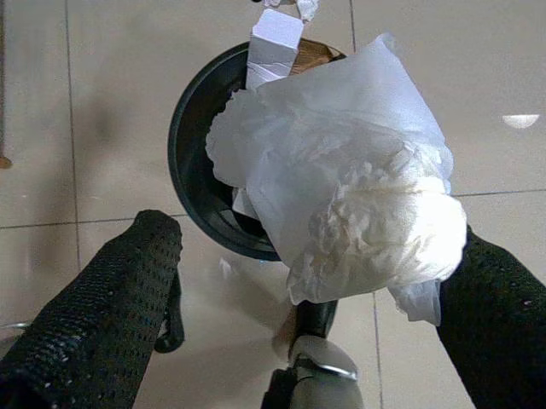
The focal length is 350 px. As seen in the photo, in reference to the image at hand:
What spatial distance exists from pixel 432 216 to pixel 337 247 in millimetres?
20

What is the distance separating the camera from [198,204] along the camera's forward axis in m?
0.428

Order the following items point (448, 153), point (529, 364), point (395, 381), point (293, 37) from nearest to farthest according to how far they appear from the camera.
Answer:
point (529, 364) → point (448, 153) → point (293, 37) → point (395, 381)

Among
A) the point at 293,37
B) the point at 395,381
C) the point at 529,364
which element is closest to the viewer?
the point at 529,364

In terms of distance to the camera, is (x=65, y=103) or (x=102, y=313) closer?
(x=102, y=313)

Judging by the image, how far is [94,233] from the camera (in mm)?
629

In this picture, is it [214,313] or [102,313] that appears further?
[214,313]

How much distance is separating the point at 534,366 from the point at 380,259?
3.2cm

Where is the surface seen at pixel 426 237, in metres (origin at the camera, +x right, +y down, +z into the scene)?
(0.029, 0.007, 0.064)

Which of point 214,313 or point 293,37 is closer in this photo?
point 293,37

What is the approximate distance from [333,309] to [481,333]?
0.559 m

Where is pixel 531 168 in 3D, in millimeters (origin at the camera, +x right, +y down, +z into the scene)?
(448, -53, 586)

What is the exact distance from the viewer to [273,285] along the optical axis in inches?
23.53

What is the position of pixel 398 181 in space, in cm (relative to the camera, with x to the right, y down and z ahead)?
(2.6, -0.4, 6.9)

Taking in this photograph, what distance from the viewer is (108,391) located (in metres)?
0.058

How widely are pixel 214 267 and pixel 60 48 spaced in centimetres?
50.9

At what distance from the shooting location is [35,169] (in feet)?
2.103

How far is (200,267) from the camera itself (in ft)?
1.996

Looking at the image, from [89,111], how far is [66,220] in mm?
208

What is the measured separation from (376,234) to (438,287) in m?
0.021

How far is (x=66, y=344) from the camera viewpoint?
0.055 m

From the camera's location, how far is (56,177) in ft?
2.091

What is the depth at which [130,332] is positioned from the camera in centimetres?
6.5
